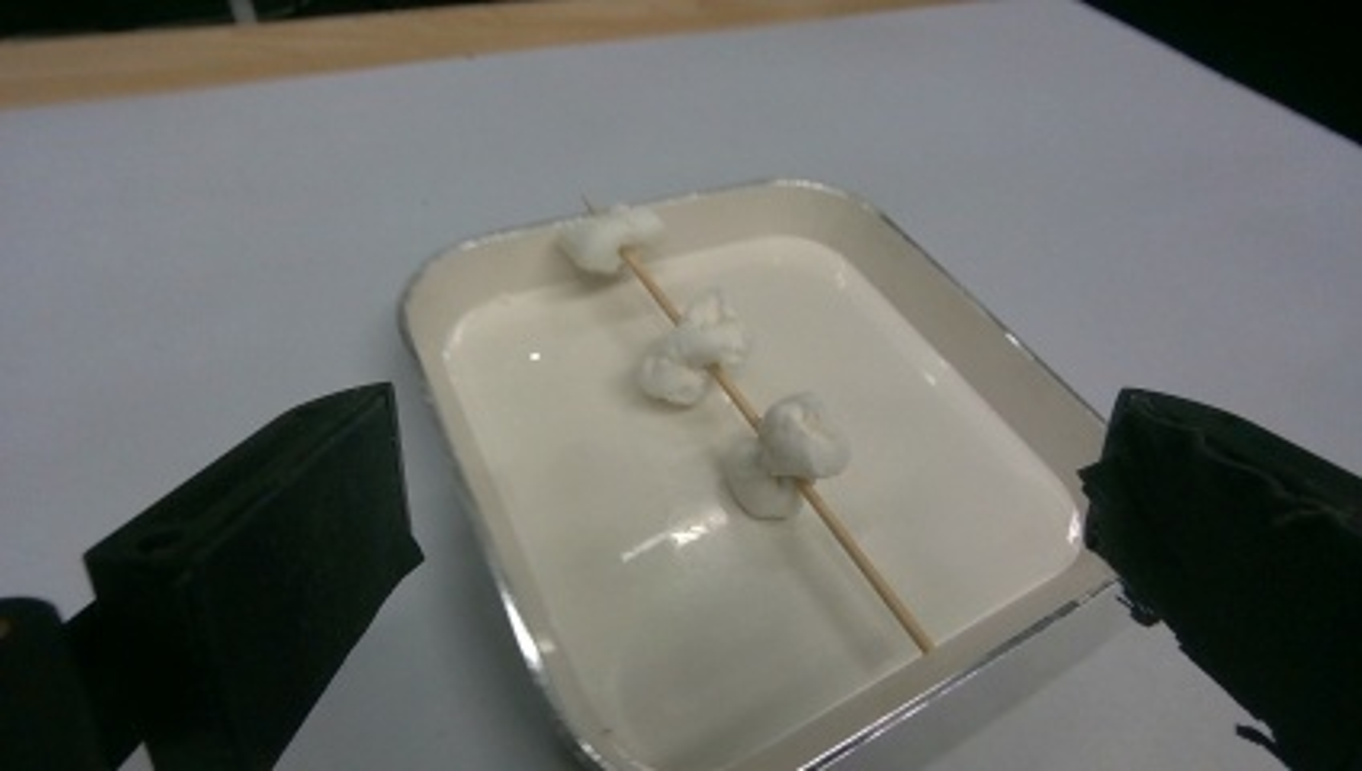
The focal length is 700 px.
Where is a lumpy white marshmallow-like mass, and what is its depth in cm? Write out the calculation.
Position in the image: (592, 239)
Edge pixels: (575, 262), (640, 210)
Span in pixels = sqrt((640 - 575)**2 + (262 - 210)**2) = 83 px
Physical span ~ 2.4 cm
Distance from the camera = focal length * physical span / span in pixels = 700 * 2.4 / 83 = 20.2 cm
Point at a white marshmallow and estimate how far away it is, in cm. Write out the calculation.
Position in the image: (807, 451)
Edge pixels: (759, 435), (843, 435)
Span in pixels = 843 - 759 = 84 px
Physical span ~ 1.9 cm
Distance from the camera = focal length * physical span / span in pixels = 700 * 1.9 / 84 = 15.8 cm
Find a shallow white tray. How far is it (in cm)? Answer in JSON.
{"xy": [721, 653], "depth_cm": 14.1}
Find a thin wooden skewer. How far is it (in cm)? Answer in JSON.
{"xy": [631, 255], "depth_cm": 19.4}
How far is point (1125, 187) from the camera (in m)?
0.297
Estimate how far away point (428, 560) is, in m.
0.148
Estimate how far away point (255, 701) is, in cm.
6.2
